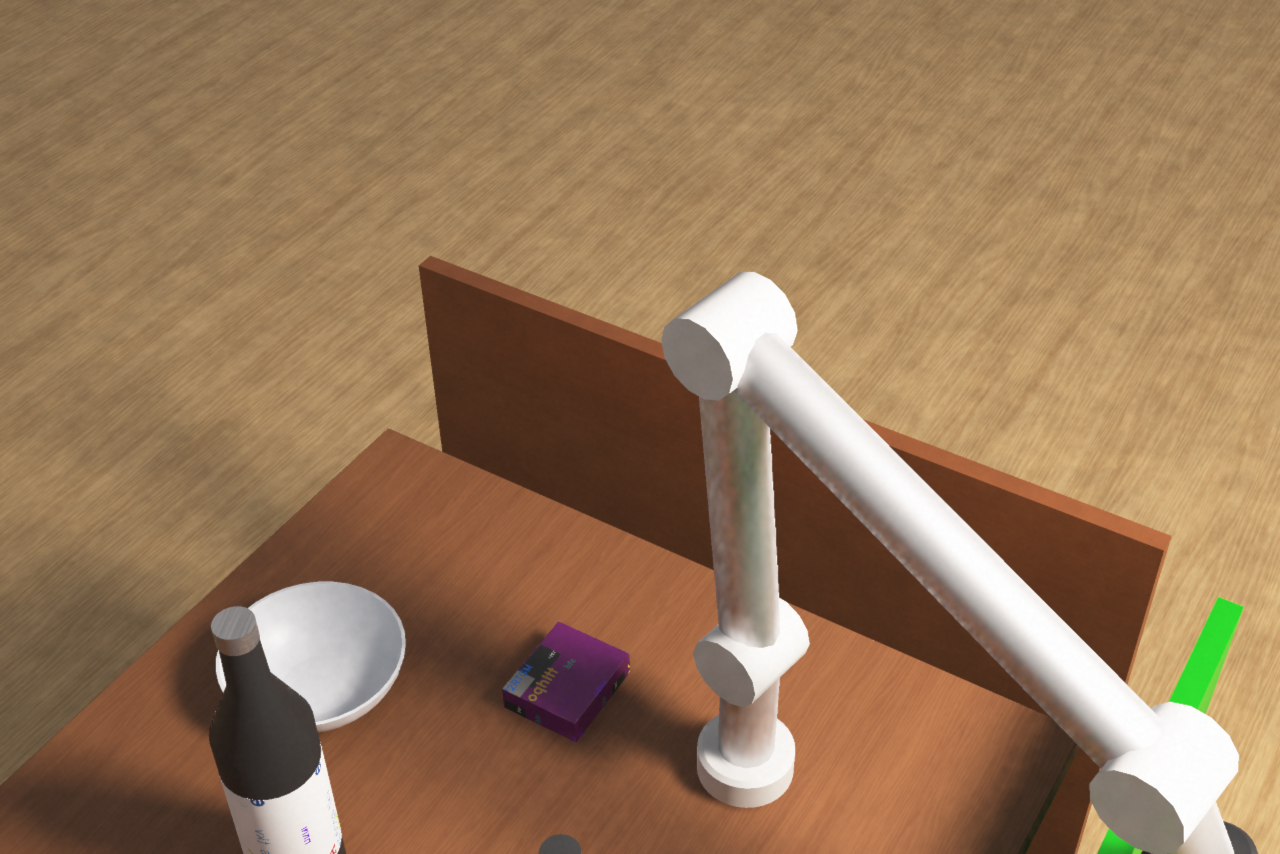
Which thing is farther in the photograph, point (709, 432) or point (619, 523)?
point (619, 523)

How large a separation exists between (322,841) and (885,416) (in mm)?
1575

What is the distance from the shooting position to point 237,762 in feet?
3.782

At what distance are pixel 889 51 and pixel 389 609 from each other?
2.422 metres

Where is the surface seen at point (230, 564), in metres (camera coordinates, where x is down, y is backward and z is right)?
(0.205, -2.411, -0.609)

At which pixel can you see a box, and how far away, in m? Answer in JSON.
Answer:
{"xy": [566, 681], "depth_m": 1.412}

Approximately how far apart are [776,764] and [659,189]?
1949mm

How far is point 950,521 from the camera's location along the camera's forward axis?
1.016 meters

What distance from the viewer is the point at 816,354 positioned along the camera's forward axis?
9.053ft

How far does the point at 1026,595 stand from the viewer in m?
0.999

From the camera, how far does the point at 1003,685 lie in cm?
156.0

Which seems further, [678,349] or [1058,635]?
[678,349]

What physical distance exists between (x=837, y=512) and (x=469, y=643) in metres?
0.368

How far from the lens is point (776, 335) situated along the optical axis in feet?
3.508

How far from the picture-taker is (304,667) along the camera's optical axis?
1.457m

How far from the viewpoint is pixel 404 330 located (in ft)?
9.256

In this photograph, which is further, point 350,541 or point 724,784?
point 350,541

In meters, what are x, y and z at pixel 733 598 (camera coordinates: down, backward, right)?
(0.128, -1.205, 0.070)
